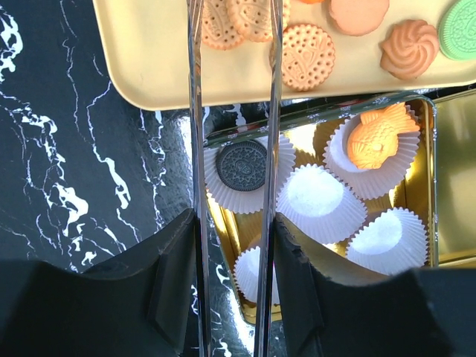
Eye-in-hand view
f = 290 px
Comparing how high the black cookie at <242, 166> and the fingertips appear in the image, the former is higher.
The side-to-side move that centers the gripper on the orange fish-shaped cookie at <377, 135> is 11 cm to the right.
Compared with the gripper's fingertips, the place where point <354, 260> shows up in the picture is lower.
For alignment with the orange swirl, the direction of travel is right.
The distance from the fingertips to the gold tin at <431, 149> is 16 cm.
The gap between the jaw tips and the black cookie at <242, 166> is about 10 cm.
